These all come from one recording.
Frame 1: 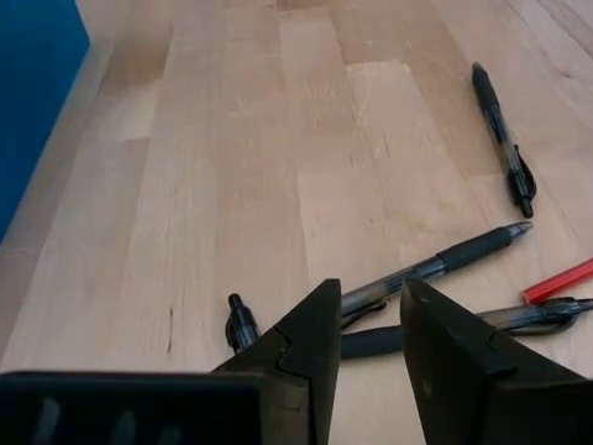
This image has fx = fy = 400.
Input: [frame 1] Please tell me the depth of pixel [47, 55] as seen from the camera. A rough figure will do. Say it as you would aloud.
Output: twenty-eight centimetres
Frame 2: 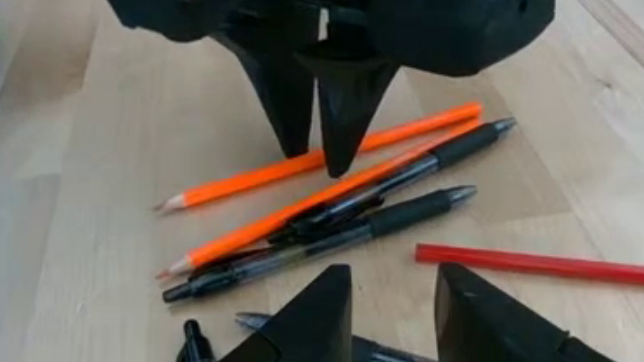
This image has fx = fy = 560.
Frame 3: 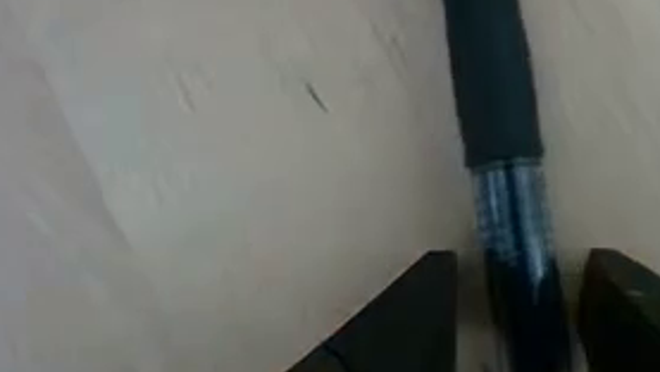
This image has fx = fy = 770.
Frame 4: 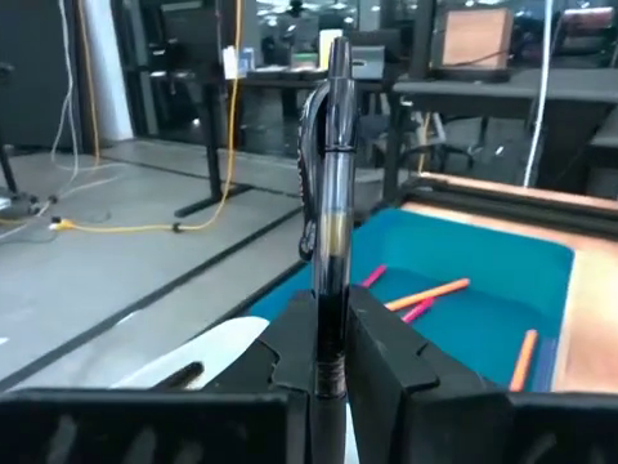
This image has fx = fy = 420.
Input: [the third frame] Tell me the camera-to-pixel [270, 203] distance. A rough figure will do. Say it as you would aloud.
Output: nine centimetres
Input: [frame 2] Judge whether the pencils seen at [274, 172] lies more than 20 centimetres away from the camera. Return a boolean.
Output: true
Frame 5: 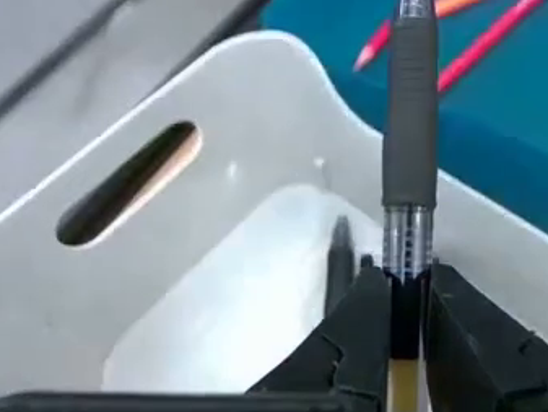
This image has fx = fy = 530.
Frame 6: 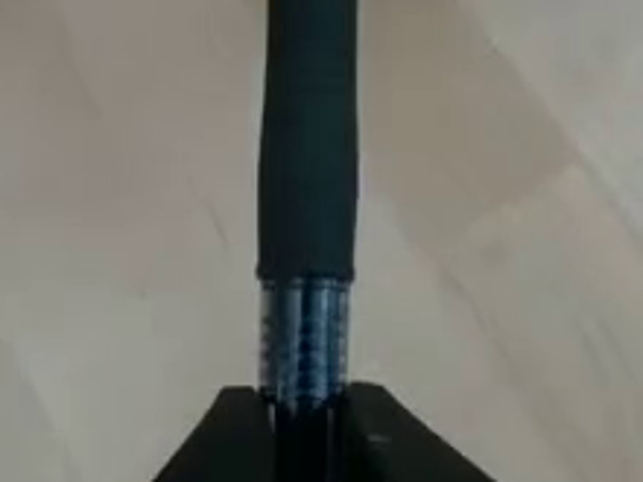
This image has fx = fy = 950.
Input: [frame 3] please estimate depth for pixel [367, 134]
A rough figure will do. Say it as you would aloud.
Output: nine centimetres
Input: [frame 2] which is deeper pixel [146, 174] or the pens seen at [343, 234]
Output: pixel [146, 174]
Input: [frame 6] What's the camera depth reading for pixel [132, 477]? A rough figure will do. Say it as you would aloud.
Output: twenty-one centimetres
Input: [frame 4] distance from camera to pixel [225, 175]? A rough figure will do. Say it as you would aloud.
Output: three hundred forty-seven centimetres
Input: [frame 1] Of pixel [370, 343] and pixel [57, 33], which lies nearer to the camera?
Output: pixel [370, 343]
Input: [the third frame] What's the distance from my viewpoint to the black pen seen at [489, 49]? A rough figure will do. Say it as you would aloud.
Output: nine centimetres
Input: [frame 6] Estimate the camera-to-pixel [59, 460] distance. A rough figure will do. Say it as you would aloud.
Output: twenty-one centimetres
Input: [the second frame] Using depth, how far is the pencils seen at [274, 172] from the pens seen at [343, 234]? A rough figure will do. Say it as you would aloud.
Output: five centimetres
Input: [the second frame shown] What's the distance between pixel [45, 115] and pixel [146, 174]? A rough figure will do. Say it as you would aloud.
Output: eight centimetres
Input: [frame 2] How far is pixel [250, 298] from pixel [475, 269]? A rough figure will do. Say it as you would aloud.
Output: nine centimetres
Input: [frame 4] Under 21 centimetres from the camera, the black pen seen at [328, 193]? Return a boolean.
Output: true
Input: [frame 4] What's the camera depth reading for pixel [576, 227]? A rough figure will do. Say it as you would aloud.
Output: fifty-seven centimetres
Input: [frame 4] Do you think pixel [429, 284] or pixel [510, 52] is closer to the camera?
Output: pixel [429, 284]
